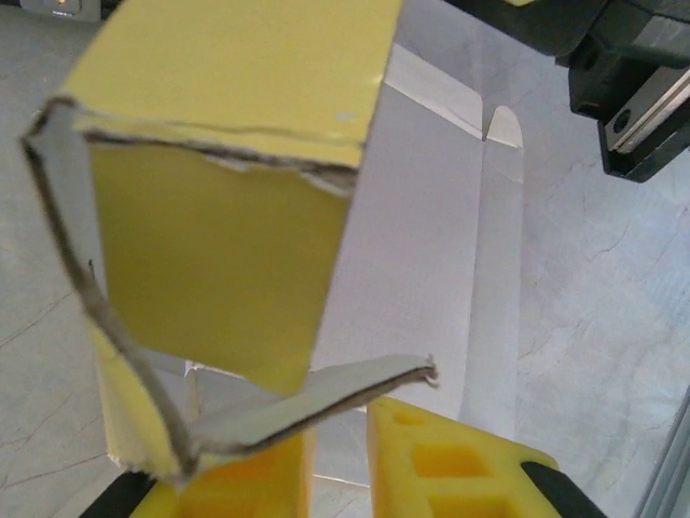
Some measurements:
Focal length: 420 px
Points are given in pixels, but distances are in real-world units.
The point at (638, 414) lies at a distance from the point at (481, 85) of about 9.7 in.
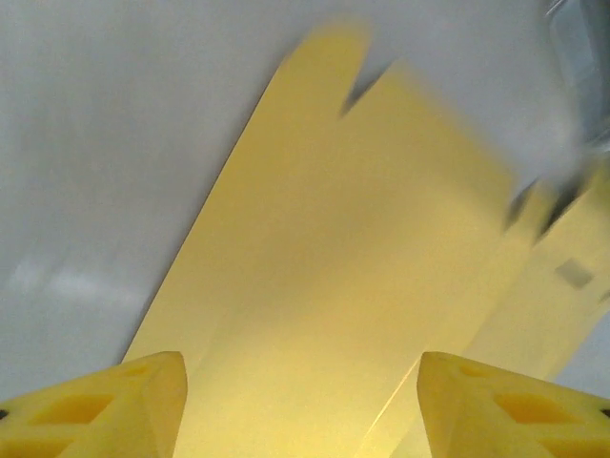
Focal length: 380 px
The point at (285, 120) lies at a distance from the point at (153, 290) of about 3.3 in.
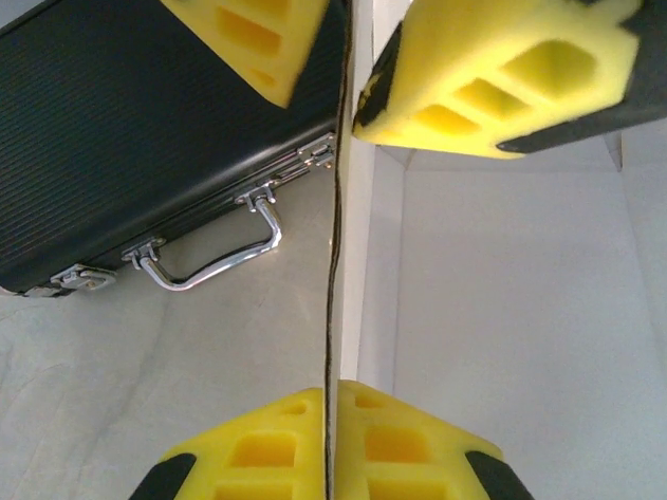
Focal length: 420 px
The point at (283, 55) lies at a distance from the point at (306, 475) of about 2.5 in.
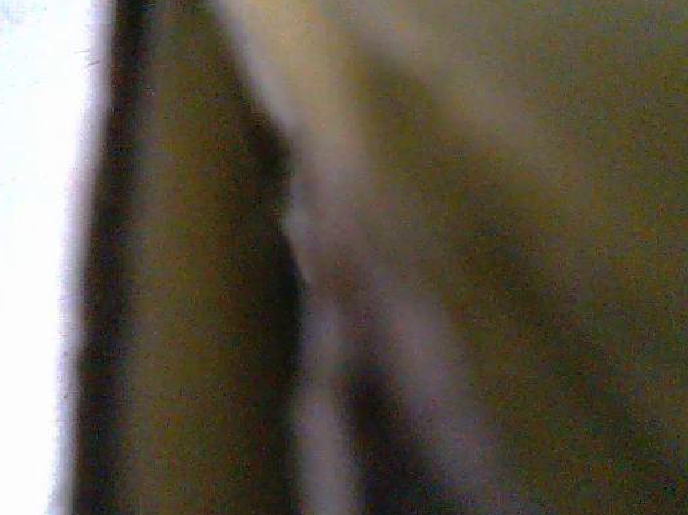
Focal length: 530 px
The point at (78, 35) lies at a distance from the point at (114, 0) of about 0.7 in.
